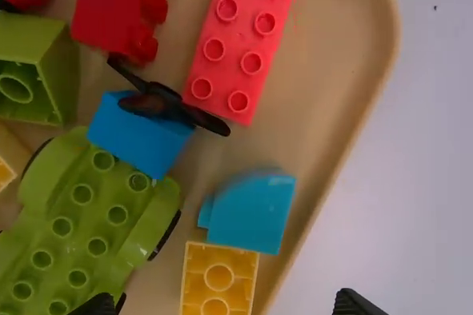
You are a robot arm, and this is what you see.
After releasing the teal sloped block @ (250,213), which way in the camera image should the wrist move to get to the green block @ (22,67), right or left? left
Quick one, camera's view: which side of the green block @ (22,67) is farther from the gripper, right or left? left
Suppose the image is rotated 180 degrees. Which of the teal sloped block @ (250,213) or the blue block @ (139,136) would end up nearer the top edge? the teal sloped block
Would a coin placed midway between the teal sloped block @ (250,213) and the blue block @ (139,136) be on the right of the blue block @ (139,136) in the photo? yes
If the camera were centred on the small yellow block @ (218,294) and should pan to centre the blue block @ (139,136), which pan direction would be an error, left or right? right
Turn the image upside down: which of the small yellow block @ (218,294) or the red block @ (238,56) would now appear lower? the red block
